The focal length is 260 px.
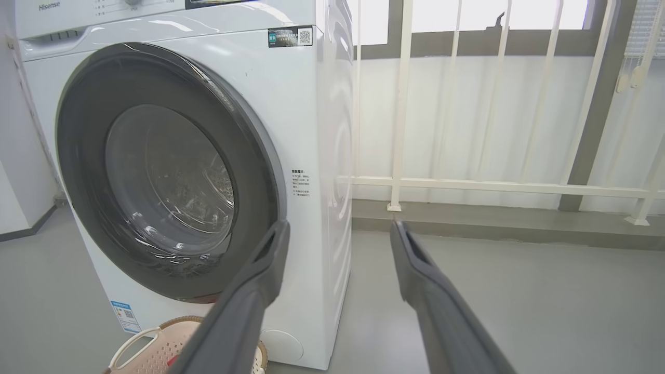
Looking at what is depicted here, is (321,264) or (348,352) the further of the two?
(348,352)

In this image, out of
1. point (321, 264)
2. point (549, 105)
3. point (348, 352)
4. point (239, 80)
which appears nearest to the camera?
point (239, 80)

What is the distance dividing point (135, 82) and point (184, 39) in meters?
0.121

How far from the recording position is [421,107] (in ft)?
3.909

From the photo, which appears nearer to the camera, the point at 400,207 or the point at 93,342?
the point at 93,342

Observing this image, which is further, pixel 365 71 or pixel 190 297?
pixel 365 71

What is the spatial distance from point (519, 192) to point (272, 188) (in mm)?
1404

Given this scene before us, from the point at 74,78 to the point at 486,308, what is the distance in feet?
3.719

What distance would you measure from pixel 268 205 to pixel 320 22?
0.273m

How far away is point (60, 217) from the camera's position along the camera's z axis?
143.4cm

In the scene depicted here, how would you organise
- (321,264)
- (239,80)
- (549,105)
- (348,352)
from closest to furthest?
1. (239,80)
2. (321,264)
3. (348,352)
4. (549,105)

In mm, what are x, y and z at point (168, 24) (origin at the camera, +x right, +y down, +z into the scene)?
(-228, -224, 350)

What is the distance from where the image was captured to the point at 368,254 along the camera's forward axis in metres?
1.033

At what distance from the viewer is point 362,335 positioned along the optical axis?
2.246 ft

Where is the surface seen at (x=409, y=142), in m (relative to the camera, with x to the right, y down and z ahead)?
(0.386, -0.203, 1.248)

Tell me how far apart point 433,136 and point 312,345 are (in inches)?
40.92

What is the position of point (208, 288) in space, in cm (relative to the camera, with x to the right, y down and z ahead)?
(-23.9, 20.6, 49.6)

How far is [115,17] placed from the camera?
0.358 m

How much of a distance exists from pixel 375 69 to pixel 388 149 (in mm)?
377

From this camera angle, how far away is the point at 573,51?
3.401ft

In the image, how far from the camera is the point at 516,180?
4.064 ft

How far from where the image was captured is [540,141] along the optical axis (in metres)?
1.176

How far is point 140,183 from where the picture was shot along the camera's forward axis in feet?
1.851
